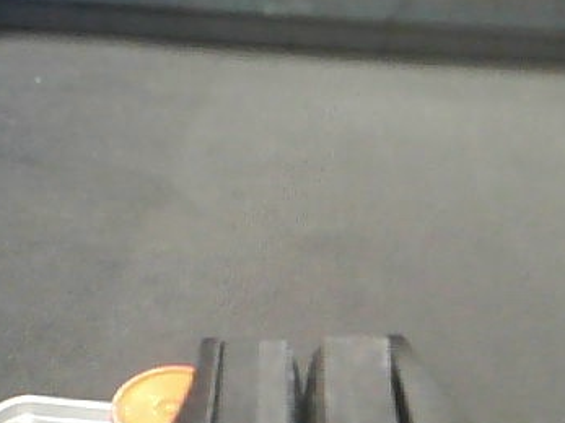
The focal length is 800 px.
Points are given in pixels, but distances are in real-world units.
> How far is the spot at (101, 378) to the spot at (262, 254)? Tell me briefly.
They're about 15.8 cm apart.
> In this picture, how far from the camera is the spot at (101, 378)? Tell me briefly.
It's about 45.1 cm away.
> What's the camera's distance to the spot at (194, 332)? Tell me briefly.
Approximately 48.8 cm.
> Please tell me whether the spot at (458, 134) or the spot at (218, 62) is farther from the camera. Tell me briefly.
It's the spot at (218, 62).
